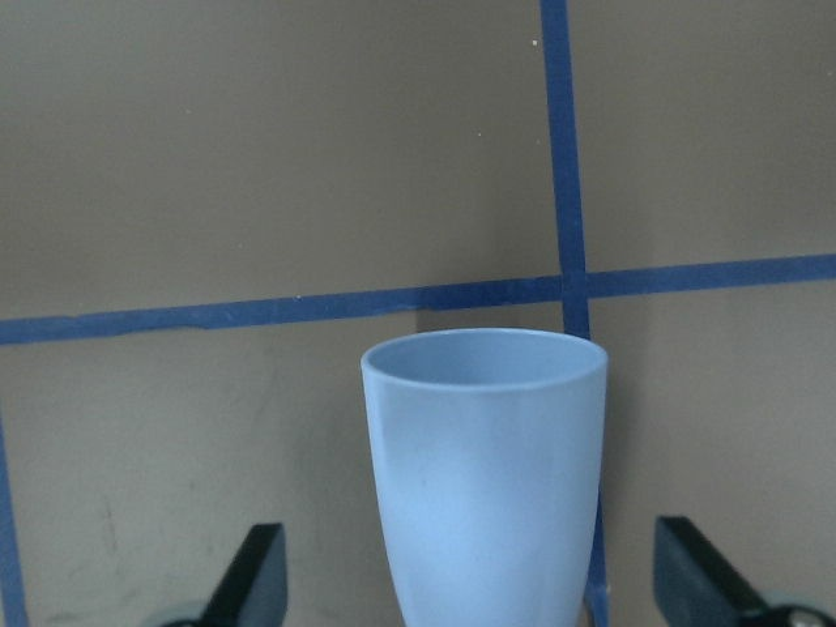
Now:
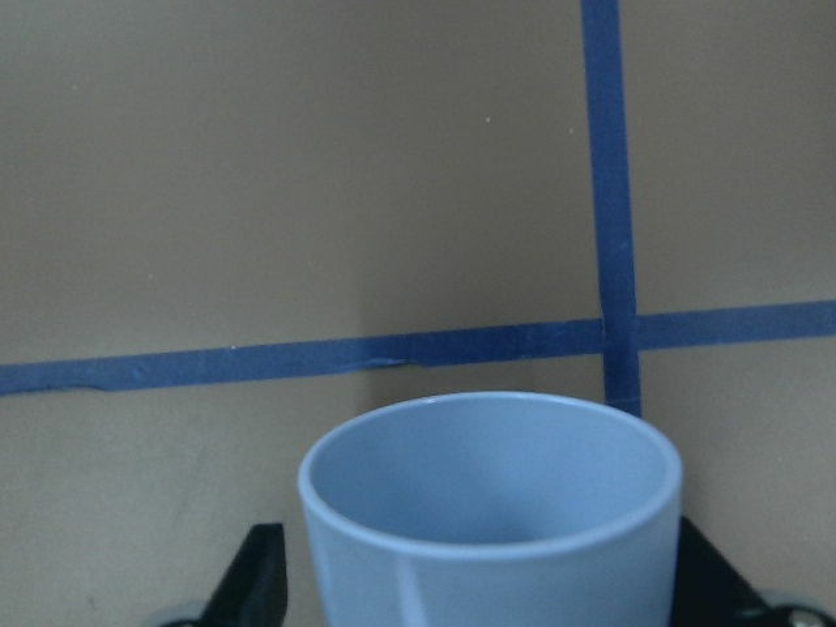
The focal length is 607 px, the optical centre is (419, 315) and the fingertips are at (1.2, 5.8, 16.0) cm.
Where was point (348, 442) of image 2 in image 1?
[387, 354]
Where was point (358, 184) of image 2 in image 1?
[387, 181]
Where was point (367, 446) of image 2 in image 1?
[400, 359]
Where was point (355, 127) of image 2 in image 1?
[385, 140]
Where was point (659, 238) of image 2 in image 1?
[601, 218]
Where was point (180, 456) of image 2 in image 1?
[258, 377]
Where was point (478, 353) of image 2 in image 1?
[474, 300]
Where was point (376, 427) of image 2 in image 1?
[406, 348]
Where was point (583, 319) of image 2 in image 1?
[547, 276]
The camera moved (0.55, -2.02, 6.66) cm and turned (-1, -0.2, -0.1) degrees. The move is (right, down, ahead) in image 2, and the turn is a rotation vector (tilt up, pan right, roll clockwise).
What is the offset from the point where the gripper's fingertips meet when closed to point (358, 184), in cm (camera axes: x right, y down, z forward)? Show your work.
Same point in image 1: (387, 181)
Lens distortion: small
Without the rotation = (387, 181) rotated by (1, 0.2, 0.1) degrees = (389, 170)
Shift in x = 389 - 358 = 31 px
Pixels from centre = 389 - 419 = -30 px
Depth = (focal length · move right - pixels from centre · move ahead) / shift = (607 · 0.55 - (-30) · 6.66) / 31 = (333.85 - (-199.8)) / 31 = 533.65 / 31 = 17.2 cm
Right of the camera = (x - centre x) · depth / focal length = (358 - 419) · 17.2 / 607 = -1.7 cm
Down from the camera = (y - centre y) · depth / focal length = (184 - 315) · 17.2 / 607 = -3.7 cm
From the fingertips = (right, down, depth) - fingertips = (-1.7, -3.7, 17.2) - (1.2, 5.8, 16.0) = (-2.9, -9.5, 1.2) cm
Is that point where the fingertips would close? no
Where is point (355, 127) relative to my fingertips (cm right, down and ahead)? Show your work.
Same point in image 1: (385, 140)
Lens distortion: small
Without the rotation = (385, 140) rotated by (1, 0.2, 0.1) degrees = (387, 128)
Shift in x = 387 - 355 = 32 px
Pixels from centre = 387 - 419 = -32 px
Depth = (focal length · move right - pixels from centre · move ahead) / shift = (607 · 0.55 - (-32) · 6.66) / 32 = (333.85 - (-213.12)) / 32 = 546.97 / 32 = 17.1 cm
Right of the camera = (x - centre x) · depth / focal length = (355 - 419) · 17.1 / 607 = -1.8 cm
Down from the camera = (y - centre y) · depth / focal length = (127 - 315) · 17.1 / 607 = -5.3 cm
From the fingertips = (right, down, depth) - fingertips = (-1.8, -5.3, 17.1) - (1.2, 5.8, 16.0) = (-3.0, -11.1, 1.1) cm
Is that point where the fingertips would close? no
